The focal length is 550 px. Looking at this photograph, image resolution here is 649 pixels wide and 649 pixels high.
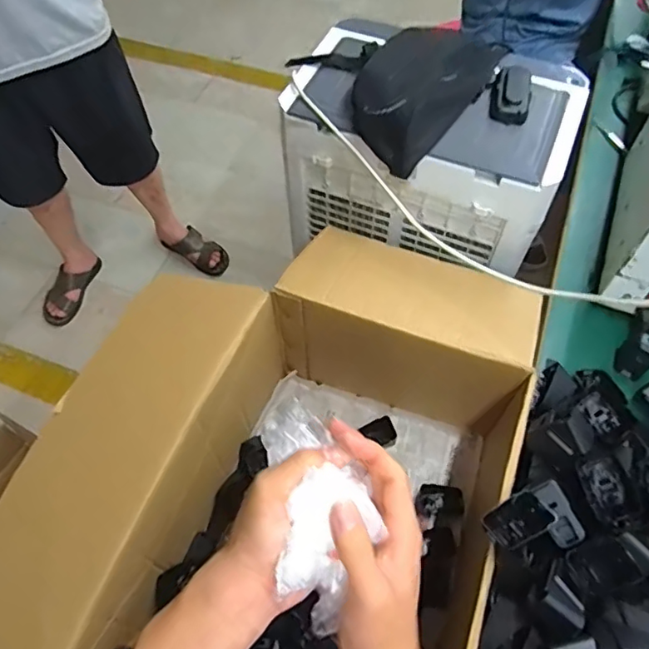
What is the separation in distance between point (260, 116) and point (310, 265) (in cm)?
204.8

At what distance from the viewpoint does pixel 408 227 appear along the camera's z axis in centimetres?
97.6

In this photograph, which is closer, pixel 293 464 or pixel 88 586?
pixel 293 464

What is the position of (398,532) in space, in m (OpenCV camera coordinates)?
(0.050, 0.142, 0.374)

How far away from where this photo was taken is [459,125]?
81.9 centimetres

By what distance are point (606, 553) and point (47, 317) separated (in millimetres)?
1763

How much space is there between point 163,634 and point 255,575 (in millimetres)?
67

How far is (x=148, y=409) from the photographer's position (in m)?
0.680

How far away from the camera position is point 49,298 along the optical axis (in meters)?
1.823

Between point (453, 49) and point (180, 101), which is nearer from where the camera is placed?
point (453, 49)

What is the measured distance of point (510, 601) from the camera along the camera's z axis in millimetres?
572

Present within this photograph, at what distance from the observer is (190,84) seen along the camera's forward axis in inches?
99.79

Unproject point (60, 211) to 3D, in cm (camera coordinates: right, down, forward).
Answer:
(-79.3, -33.8, 164.5)

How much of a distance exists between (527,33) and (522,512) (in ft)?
4.347

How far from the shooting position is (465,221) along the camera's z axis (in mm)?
904

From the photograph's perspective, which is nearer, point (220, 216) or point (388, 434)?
point (388, 434)

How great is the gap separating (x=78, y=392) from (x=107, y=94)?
0.856 meters

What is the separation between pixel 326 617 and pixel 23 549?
386 mm

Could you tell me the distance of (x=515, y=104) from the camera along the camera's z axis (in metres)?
0.808

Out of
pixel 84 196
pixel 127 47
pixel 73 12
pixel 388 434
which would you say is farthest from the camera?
pixel 127 47

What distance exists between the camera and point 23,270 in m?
1.900

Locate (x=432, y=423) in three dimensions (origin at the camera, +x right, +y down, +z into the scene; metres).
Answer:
(0.192, 0.177, 0.976)

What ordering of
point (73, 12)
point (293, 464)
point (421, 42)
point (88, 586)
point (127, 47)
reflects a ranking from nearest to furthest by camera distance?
point (293, 464) < point (88, 586) < point (421, 42) < point (73, 12) < point (127, 47)
